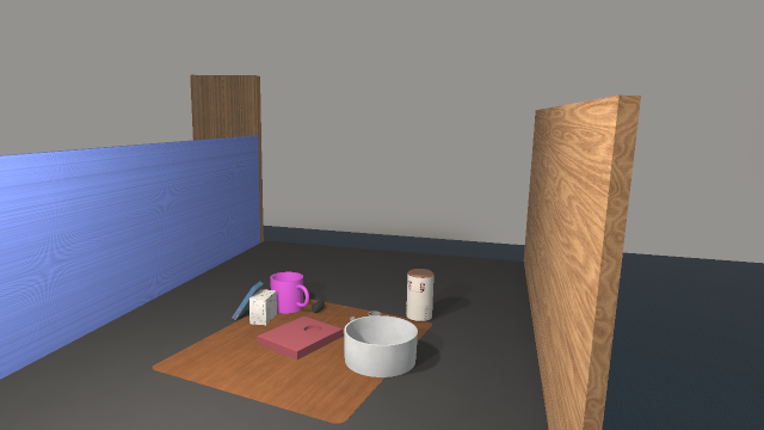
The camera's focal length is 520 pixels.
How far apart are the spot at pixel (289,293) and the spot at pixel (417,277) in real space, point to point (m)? 0.331
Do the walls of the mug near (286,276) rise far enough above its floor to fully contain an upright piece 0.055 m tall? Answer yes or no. Yes
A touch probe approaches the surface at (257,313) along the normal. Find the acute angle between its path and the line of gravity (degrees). 90
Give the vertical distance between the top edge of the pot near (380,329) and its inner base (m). 0.065
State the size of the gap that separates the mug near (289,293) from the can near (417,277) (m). 0.248
